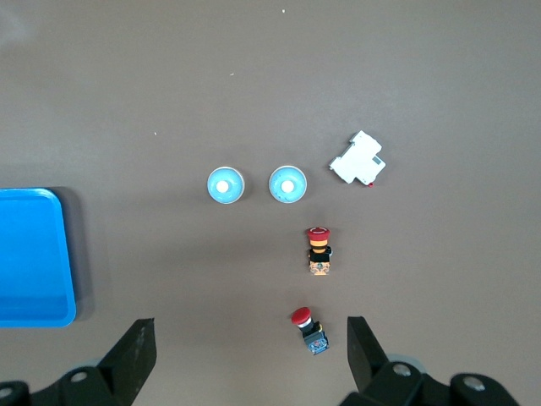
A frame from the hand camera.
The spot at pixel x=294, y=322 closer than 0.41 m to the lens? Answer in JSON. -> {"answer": false}
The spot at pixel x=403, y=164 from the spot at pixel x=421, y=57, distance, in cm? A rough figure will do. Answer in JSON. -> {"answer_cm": 17}
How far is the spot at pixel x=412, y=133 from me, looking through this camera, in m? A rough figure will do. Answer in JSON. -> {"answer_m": 0.53}
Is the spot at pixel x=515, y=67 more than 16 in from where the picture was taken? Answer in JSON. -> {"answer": true}
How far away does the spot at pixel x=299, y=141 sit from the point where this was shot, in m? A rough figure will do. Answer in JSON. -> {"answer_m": 0.55}
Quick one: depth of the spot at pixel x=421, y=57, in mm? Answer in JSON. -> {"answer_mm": 514}
